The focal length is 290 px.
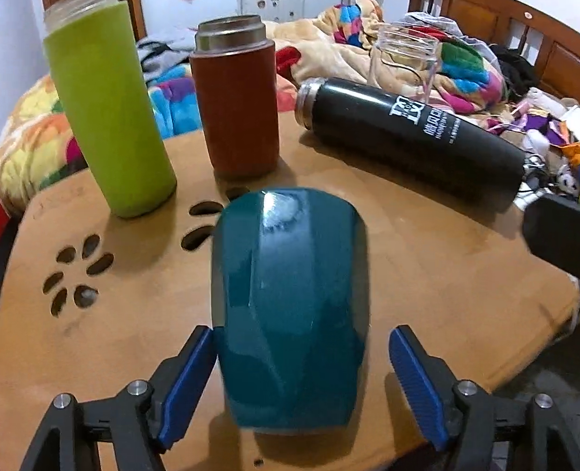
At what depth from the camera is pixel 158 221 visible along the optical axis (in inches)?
8.28

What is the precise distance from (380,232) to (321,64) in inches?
19.36

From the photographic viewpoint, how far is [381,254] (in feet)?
0.603

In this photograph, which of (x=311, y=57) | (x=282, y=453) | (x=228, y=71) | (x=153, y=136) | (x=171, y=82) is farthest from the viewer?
(x=311, y=57)

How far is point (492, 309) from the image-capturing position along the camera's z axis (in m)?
0.155

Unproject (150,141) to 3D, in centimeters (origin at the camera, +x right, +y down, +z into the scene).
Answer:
(-10.3, -7.0, 18.7)

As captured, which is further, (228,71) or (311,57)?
(311,57)

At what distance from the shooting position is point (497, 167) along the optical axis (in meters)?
0.176

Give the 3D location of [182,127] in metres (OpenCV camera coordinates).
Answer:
(-0.183, -0.186, 0.442)

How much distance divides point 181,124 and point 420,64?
0.379 m

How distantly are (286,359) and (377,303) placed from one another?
0.092m

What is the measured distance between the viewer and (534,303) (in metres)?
0.156

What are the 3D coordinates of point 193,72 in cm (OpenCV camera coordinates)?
(-6.7, -11.3, 16.8)

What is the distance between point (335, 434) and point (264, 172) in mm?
197

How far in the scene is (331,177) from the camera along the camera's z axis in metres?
0.236

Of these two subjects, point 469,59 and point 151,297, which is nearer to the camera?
point 151,297

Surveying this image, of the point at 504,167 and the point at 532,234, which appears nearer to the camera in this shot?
the point at 532,234

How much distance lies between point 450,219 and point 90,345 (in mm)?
281

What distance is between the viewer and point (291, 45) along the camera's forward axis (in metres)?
0.553

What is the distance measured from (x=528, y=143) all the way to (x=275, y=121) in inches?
27.10

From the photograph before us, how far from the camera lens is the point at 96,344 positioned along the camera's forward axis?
145 millimetres

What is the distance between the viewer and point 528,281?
169mm

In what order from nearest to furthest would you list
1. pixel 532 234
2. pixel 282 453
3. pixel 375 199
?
1. pixel 532 234
2. pixel 282 453
3. pixel 375 199
